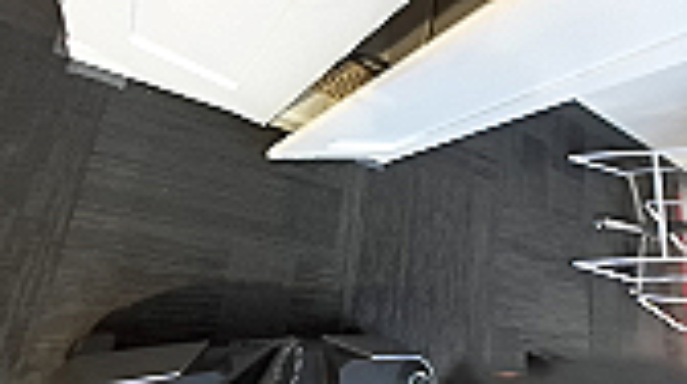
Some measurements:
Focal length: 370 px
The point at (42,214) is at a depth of 0.688m.
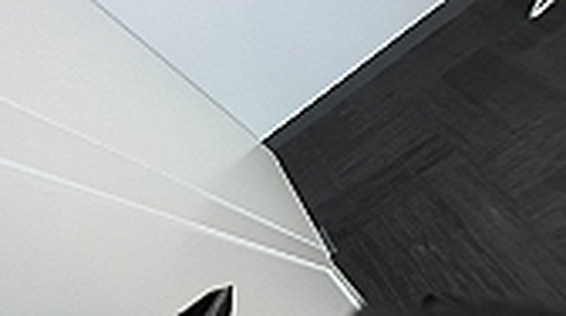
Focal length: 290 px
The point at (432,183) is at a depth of 0.966m.
